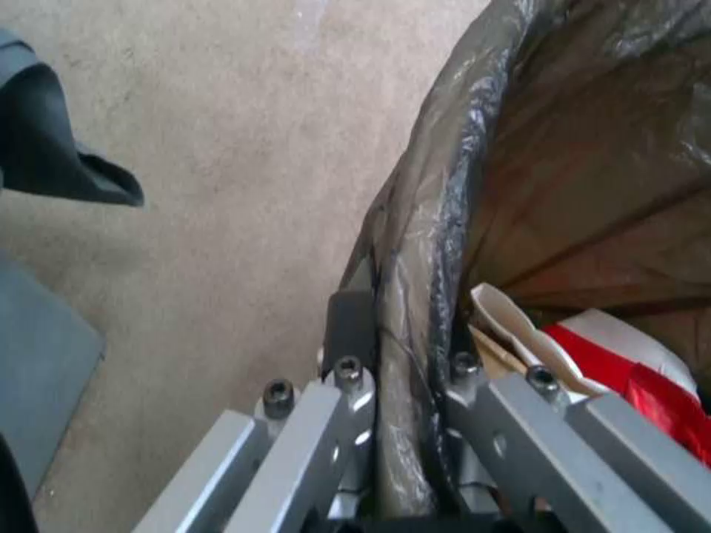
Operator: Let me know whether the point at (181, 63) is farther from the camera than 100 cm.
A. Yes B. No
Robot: B
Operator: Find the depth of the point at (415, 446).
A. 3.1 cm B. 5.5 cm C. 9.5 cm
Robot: C
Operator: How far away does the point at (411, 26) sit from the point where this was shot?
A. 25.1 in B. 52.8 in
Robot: A
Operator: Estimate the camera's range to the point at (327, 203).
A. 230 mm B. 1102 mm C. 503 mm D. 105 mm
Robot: C
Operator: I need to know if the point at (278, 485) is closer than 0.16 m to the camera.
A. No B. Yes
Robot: B
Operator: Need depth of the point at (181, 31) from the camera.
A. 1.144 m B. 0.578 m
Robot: B
